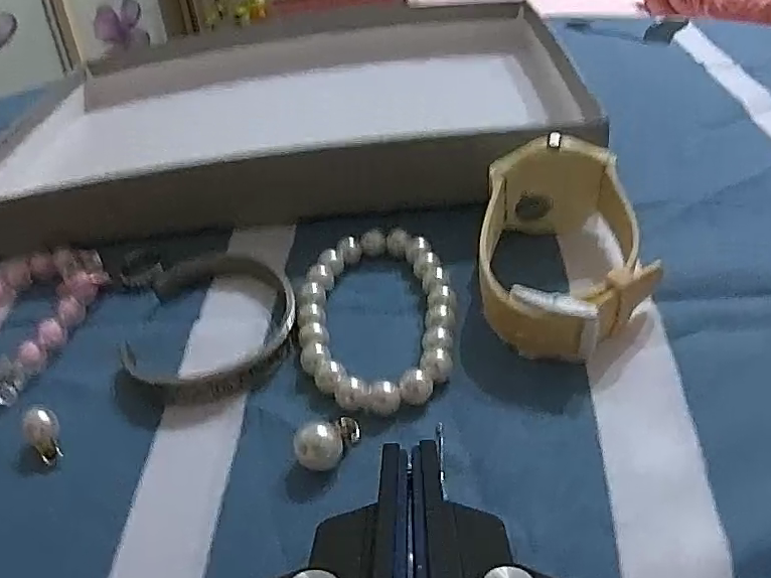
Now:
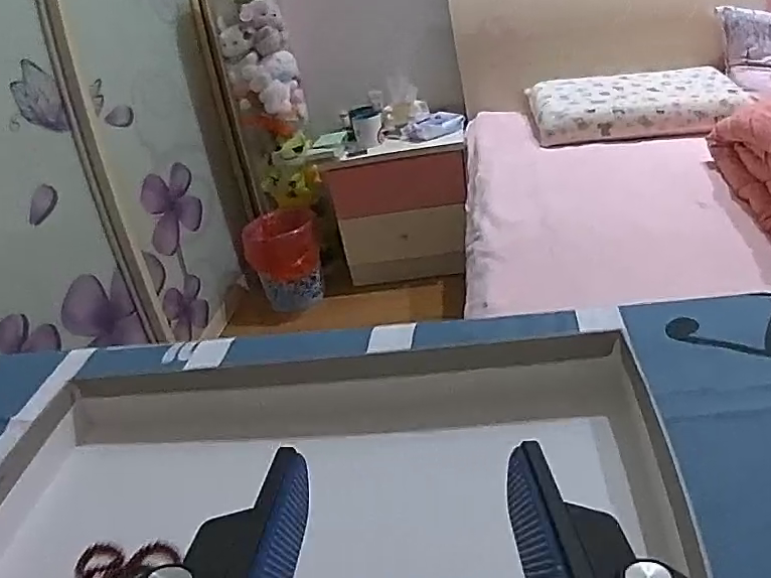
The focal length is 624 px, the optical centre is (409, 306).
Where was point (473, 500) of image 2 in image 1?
[410, 89]
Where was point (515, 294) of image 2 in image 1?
hidden
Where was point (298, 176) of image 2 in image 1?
[243, 10]
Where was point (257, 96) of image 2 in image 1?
out of view
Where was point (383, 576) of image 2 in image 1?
[343, 125]
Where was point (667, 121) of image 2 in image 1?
out of view
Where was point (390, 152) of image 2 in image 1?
out of view
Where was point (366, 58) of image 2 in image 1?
out of view
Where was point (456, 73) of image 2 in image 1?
out of view
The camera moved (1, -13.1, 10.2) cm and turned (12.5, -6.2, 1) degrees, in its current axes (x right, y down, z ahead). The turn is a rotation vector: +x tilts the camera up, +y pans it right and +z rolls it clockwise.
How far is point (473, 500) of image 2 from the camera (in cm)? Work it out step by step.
Same point in image 1: (410, 89)
Lens distortion: too large to triangulate
Estimated depth ≈ 25.9 cm
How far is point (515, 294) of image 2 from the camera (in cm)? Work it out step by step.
Same point in image 1: hidden, so can't triangulate
Estimated depth ≈ 103.5 cm
